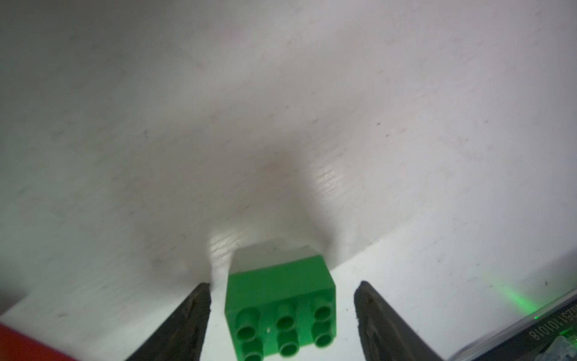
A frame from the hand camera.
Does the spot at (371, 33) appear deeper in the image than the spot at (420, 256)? no
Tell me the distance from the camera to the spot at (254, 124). approx. 3.1 inches
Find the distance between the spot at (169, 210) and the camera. approx. 3.3 inches
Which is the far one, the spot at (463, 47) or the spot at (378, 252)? the spot at (378, 252)
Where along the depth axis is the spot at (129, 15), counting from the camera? approx. 2.4 inches
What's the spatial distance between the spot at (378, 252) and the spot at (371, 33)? approx. 3.8 inches
